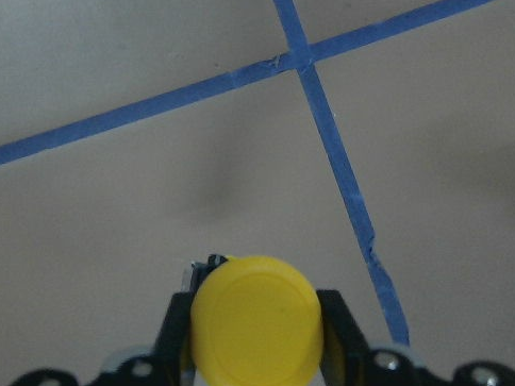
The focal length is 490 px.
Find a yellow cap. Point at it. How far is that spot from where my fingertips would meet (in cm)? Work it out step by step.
Where the fingertips would meet: at (253, 322), depth ≈ 16.0 cm
Yellow cap: at (255, 312), depth ≈ 14.3 cm
Forward = object depth − fingertip depth = 14.3 − 16.0 = -1.7 cm
Right of the fingertips ≈ -0.1 cm
Down from the fingertips ≈ -0.9 cm
Total distance = √(forward² + right² + down²) = √((-1.7)² + (-0.1)² + (-0.9)²) = 1.9 cm
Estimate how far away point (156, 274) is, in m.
0.266
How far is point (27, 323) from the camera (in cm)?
26.5
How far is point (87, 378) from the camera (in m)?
0.263
